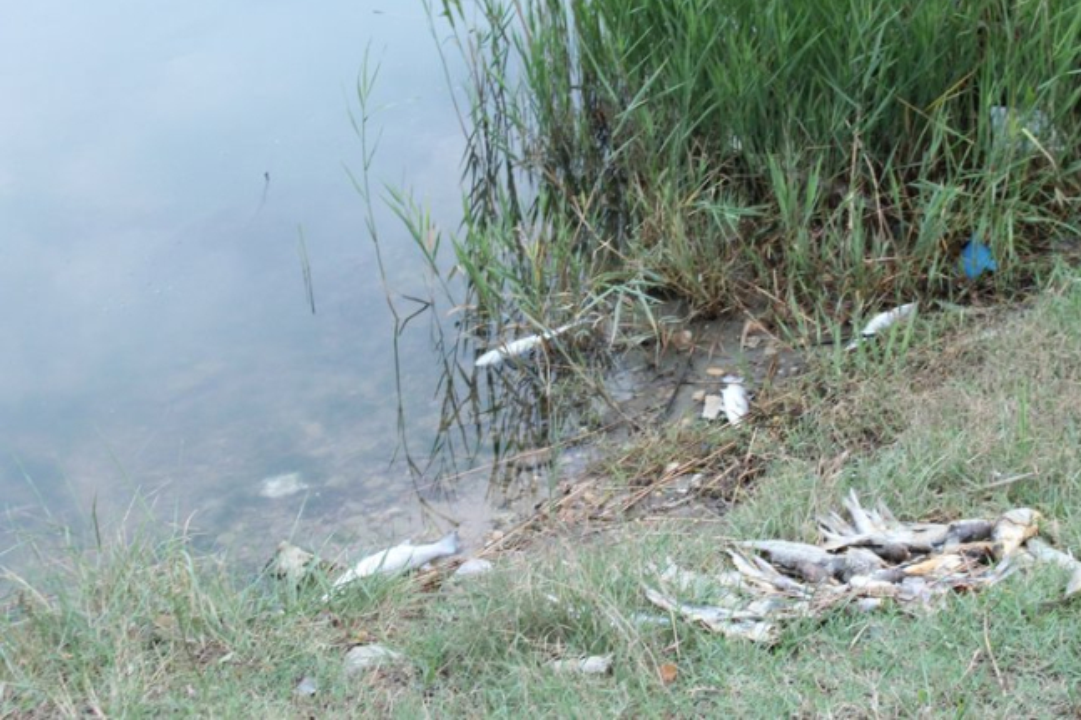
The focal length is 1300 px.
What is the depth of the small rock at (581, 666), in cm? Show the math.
Edges: (551, 667), (612, 664)
Real size ≈ 10.5 cm
Size in pixels = √((612 − 551)² + (667 − 664)²) = 61 px
Distance = focal length × real size ÷ size in pixels = 1300 × 10.5 ÷ 61 = 223.8 cm
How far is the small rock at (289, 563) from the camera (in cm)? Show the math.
Edges: (277, 546), (315, 565)
Real size ≈ 9.5 cm
Size in pixels = √((315 − 277)² + (565 − 546)²) = 42 px
Distance = focal length × real size ÷ size in pixels = 1300 × 9.5 ÷ 42 = 294.0 cm
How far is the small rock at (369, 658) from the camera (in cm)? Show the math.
Edges: (343, 667), (400, 653)
Real size ≈ 10.6 cm
Size in pixels = √((400 − 343)² + (667 − 653)²) = 59 px
Distance = focal length × real size ÷ size in pixels = 1300 × 10.6 ÷ 59 = 233.6 cm
